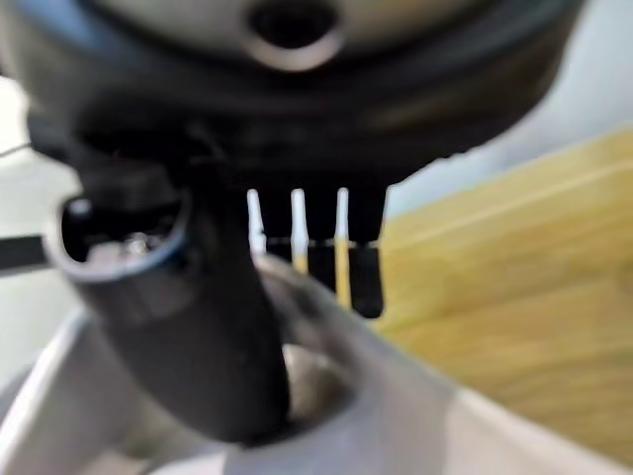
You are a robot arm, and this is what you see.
Question: Of the two, point <67, 332> and point <56, 51>, which is closest to the camera?
Answer: point <56, 51>

Question: Order point <335, 451> and point <117, 198> by distance to the camera: which is closest?
Answer: point <117, 198>

Question: I'd like the distance from the camera to point <67, 213>. Give it in centimeters. Just the number.
Answer: 5.4

Question: When you look at this picture and think about how far things are from the camera, which would you say is nearer, point <129, 450> or point <457, 91>?
Answer: point <457, 91>

